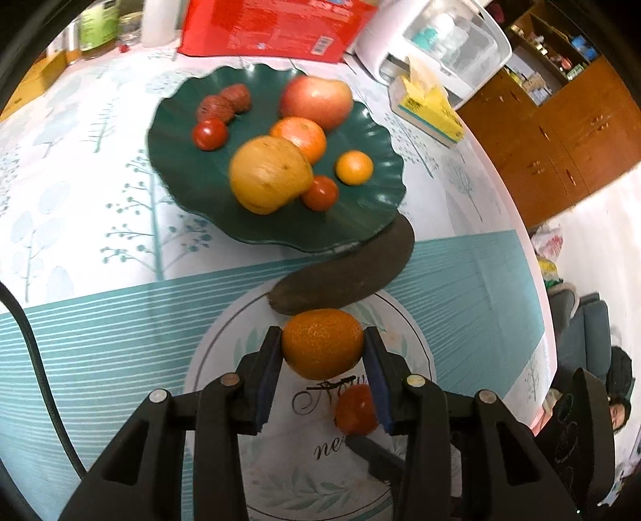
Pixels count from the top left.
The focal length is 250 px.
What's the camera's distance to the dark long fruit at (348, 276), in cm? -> approximately 15.5 cm
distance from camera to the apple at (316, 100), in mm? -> approximately 171 mm
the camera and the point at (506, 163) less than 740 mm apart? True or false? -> false
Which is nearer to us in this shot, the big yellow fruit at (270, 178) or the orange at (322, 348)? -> the orange
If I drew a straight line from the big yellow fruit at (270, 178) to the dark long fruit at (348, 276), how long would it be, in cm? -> approximately 7.7 cm
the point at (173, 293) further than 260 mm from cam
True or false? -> false
